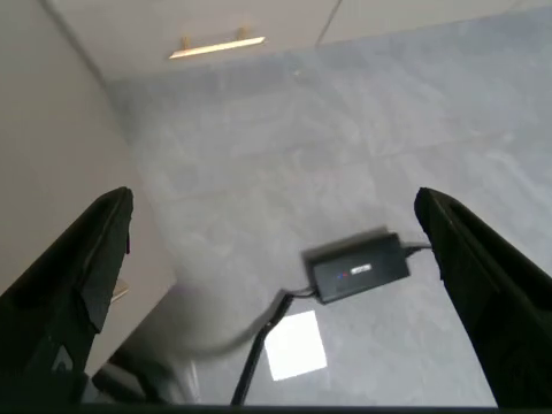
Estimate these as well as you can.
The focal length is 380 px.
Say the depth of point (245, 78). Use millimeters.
785 millimeters
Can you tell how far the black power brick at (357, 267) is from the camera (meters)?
0.786 meters
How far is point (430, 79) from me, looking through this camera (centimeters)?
86.7 centimeters
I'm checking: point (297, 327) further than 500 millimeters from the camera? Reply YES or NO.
YES
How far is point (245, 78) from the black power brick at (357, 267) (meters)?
0.455 meters
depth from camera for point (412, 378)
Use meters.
0.847 meters
